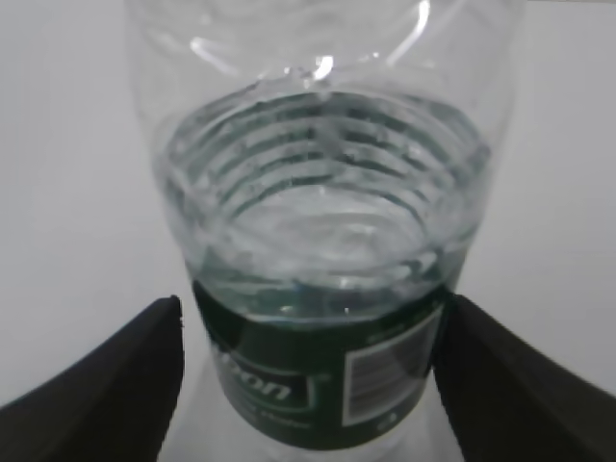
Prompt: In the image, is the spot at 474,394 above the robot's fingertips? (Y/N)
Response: N

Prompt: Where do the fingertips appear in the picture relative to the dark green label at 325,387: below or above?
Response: above

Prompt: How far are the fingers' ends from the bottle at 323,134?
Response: 0.143m

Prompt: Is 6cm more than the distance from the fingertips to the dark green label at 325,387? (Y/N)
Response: Y

